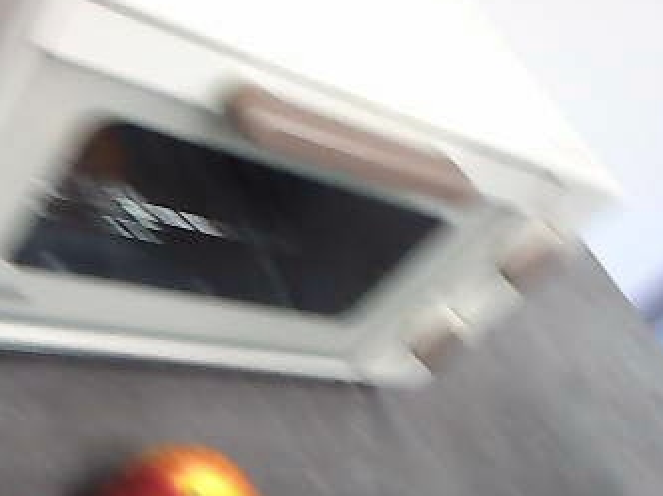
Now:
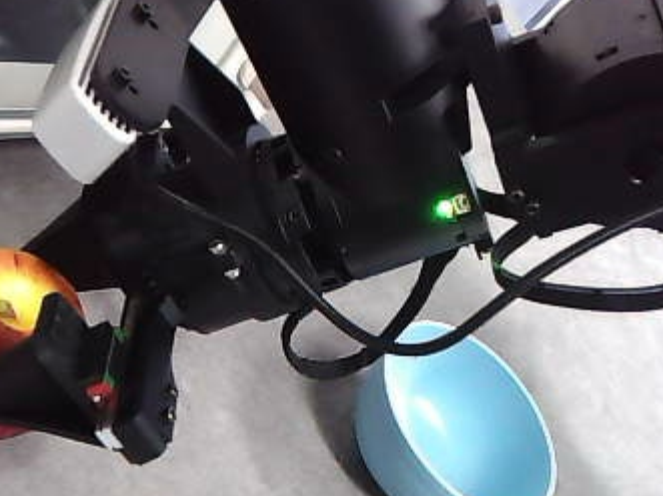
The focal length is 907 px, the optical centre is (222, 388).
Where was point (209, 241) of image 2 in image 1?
moved
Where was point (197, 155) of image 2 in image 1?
moved
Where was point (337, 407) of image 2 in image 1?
out of view
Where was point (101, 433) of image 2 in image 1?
out of view
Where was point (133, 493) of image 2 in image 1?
out of view
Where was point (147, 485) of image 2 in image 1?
out of view
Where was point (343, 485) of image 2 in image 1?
out of view
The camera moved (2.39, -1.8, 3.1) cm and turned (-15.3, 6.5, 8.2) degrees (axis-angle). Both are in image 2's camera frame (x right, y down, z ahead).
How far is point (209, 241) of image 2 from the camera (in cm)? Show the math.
Match in image 1: it moved, so can't triangulate
Estimated depth ≈ 31.9 cm
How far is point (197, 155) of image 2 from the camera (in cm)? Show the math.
Match in image 1: it moved, so can't triangulate
Estimated depth ≈ 29.6 cm
